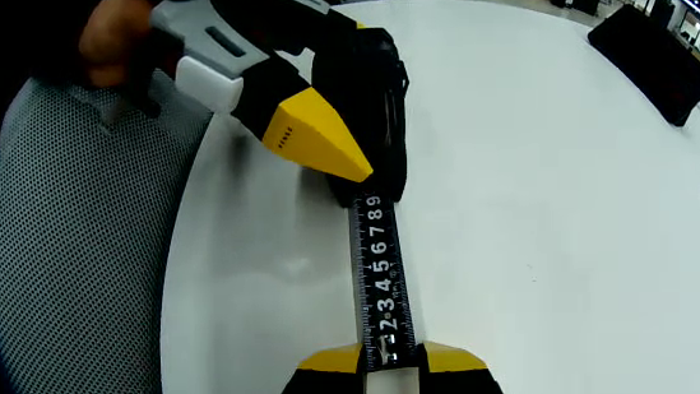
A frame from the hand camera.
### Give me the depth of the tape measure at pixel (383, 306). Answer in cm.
Approximately 12.2 cm.

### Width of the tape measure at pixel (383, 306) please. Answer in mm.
It measures about 24 mm.

